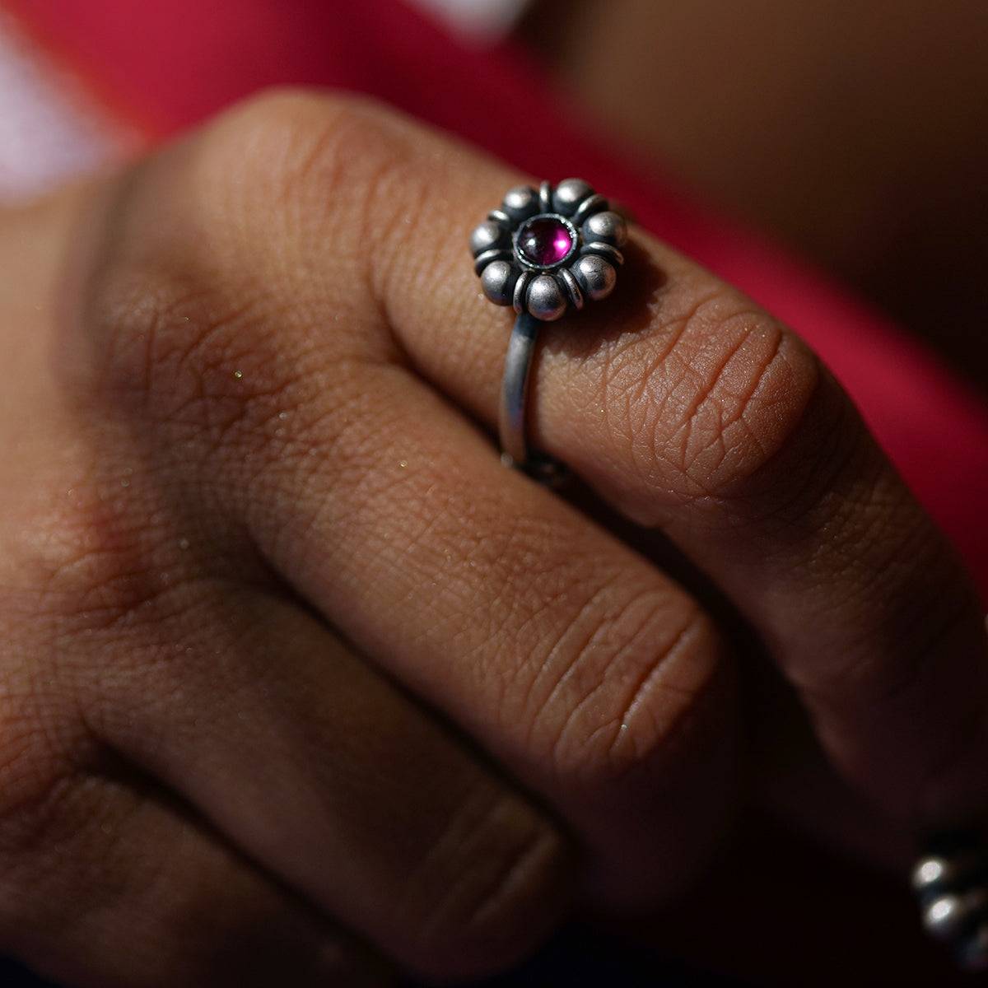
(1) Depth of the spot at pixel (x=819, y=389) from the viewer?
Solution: 3.8 inches
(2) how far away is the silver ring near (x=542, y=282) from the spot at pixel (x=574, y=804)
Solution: 1.5 inches
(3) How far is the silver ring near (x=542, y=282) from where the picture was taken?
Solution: 3.7 inches
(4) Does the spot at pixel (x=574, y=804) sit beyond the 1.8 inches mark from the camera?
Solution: Yes
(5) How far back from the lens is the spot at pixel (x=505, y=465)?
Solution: 4.1 inches
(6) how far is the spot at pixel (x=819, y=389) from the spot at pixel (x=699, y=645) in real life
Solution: 0.8 inches
